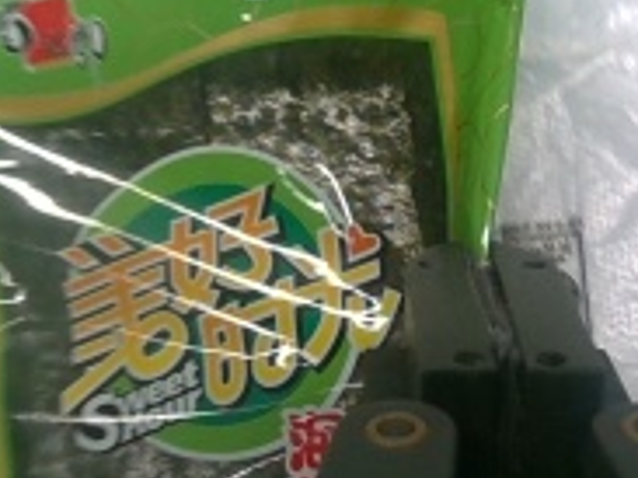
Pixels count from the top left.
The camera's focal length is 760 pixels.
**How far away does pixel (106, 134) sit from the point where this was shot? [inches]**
5.1 inches

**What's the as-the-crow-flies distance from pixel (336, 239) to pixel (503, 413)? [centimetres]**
4.8 centimetres

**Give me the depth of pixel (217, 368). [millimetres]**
119 millimetres

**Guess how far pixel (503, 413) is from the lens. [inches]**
3.0 inches

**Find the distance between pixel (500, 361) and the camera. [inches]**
3.1 inches

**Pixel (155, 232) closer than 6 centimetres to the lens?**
Nope

